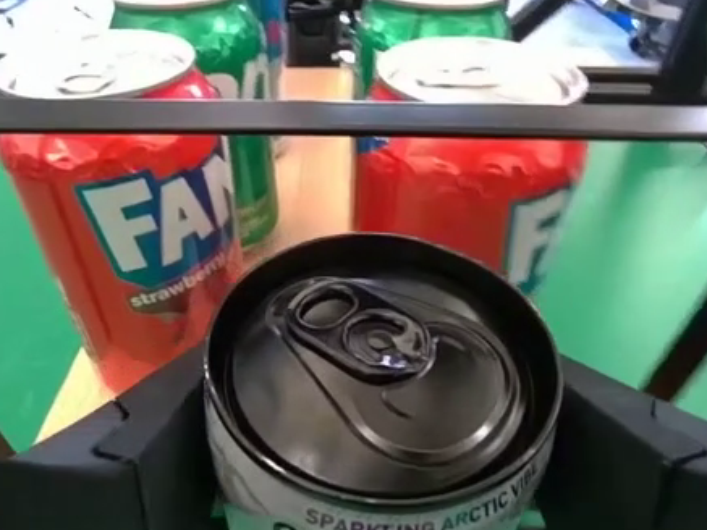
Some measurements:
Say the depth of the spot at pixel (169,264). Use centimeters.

~15.0 cm

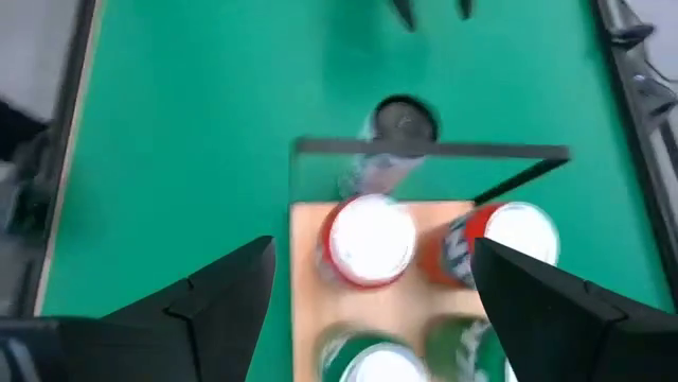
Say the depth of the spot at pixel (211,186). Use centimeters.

~37.8 cm

